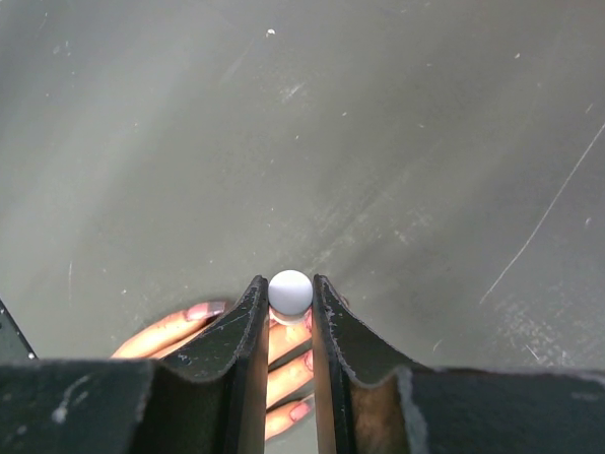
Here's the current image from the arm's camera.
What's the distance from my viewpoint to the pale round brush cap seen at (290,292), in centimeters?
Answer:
13.3 cm
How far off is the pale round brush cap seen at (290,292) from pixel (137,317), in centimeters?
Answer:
16.6 cm
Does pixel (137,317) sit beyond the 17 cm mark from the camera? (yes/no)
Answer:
Yes
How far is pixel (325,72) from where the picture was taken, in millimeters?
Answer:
205 mm
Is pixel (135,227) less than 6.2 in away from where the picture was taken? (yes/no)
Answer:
No
